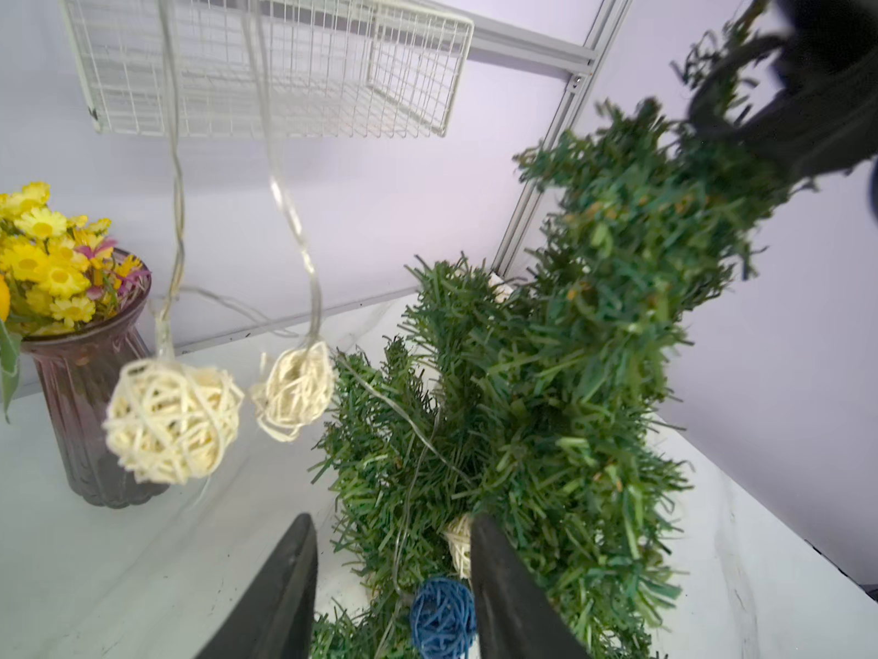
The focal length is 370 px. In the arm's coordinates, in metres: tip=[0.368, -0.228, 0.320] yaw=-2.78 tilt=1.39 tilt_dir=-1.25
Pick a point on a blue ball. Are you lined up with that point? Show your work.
Blue ball: at (443, 619)
Spot straight below the gripper: below the image
Error right in the image: about 0.041 m
Error up in the image: about 0.011 m
Image right, in the arm's axes = (cos(yaw), sin(yaw)) = (cos(-2.78), sin(-2.78)) = (-0.935, -0.354)
Image up, in the arm's axes = (-sin(yaw), cos(yaw)) = (0.354, -0.935)
Move = error right * image right + error up * image up = 0.041 * (-0.935, -0.354) + 0.011 * (0.354, -0.935) = (-0.034, -0.025) m
Target = tip + move = (0.368, -0.228) + (-0.034, -0.025) = (0.334, -0.253) m
Length of the move = sqrt((-0.034)^2 + (-0.025)^2) = 0.042 m
Lined up (within 0.02 m)? 0.042 >= 0.02, so no
